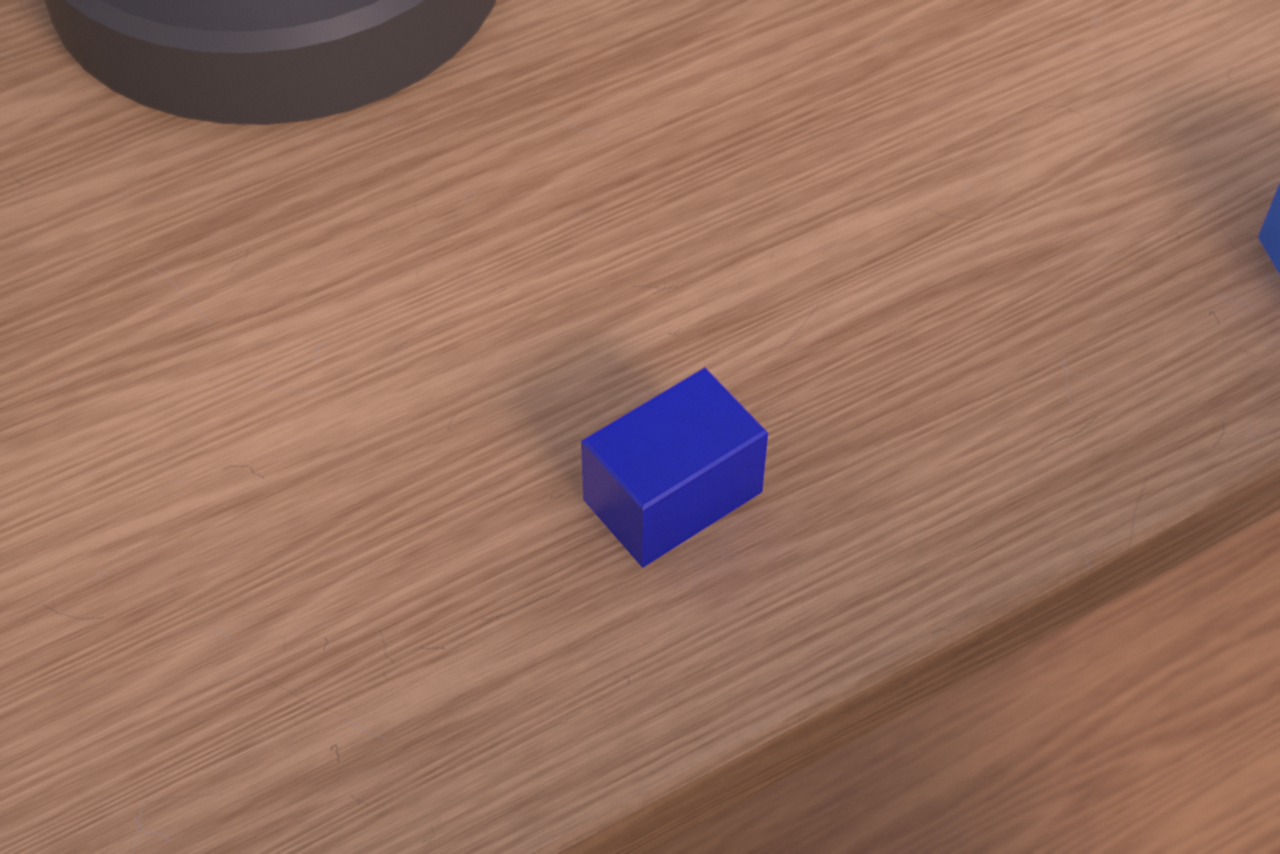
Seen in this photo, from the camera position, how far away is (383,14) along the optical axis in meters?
0.518

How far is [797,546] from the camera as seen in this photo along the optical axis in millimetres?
456

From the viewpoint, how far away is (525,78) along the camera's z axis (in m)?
0.549

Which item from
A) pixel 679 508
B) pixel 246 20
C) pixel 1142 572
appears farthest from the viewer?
pixel 246 20

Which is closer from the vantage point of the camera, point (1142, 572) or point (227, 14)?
point (1142, 572)

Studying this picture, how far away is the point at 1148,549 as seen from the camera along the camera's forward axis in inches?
18.34

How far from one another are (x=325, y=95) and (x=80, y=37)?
71 millimetres

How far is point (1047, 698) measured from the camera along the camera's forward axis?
119.4 centimetres

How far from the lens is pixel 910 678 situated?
1.463 ft

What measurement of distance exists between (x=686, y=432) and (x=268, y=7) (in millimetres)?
176

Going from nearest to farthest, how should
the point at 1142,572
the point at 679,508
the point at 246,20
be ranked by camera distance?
the point at 679,508, the point at 1142,572, the point at 246,20

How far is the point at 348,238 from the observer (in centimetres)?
51.3

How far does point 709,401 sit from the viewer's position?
448 millimetres

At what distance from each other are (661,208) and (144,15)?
14.9cm

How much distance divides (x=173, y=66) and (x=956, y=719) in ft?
2.602

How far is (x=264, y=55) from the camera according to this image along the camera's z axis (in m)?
0.512

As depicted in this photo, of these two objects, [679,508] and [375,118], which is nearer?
[679,508]

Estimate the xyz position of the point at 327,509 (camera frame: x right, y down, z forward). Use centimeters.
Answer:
(-7.6, 2.0, 46.2)

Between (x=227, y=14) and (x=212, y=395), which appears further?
(x=227, y=14)

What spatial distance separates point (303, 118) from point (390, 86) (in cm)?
2.6

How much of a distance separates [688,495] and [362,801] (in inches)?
3.96

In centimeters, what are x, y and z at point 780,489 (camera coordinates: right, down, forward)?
(3.4, 1.5, 46.6)

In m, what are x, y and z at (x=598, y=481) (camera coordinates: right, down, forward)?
(-0.010, 0.013, 0.447)
